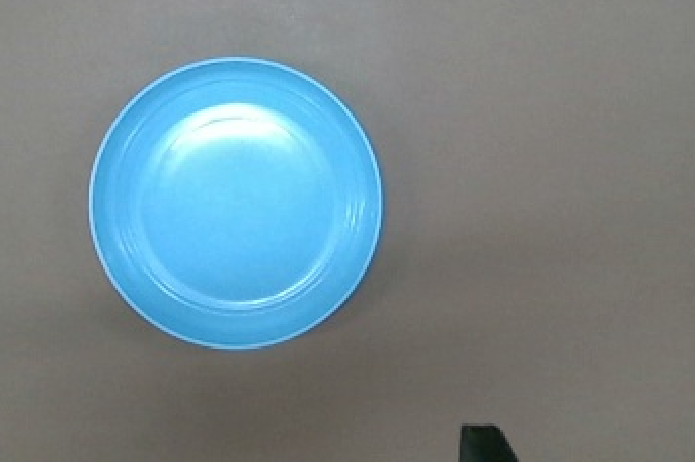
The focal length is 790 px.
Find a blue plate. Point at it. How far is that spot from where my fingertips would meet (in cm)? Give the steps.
Where the fingertips would meet: at (230, 443), depth ≈ 16.4 cm
Blue plate: at (238, 203), depth ≈ 54.7 cm
Forward = object depth - fingertip depth = 54.7 - 16.4 = 38.3 cm
Right of the fingertips ≈ -1.9 cm
Down from the fingertips ≈ -2.3 cm
Total distance = √(forward² + right² + down²) = √(38.3² + (-1.9)² + (-2.3)²) = 38.4 cm
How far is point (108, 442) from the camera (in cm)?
55.3
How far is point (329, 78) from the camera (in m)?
0.552
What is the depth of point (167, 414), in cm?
55.4
